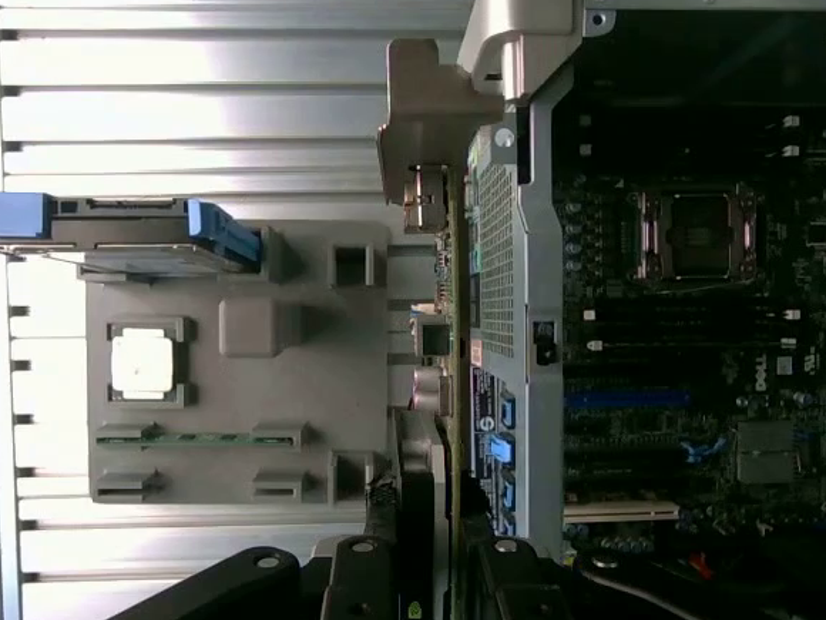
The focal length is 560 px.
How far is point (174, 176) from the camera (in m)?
0.411
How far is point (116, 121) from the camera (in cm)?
40.9
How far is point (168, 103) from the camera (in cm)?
40.9
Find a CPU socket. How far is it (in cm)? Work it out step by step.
Pixel: (695, 228)
Edges: (642, 235), (754, 233)
Span in pixels = √((754 − 642)² + (235 − 233)²) = 112 px
Real span ≈ 8.3 cm
Distance = focal length × real span / span in pixels = 560 × 8.3 / 112 = 41.5 cm
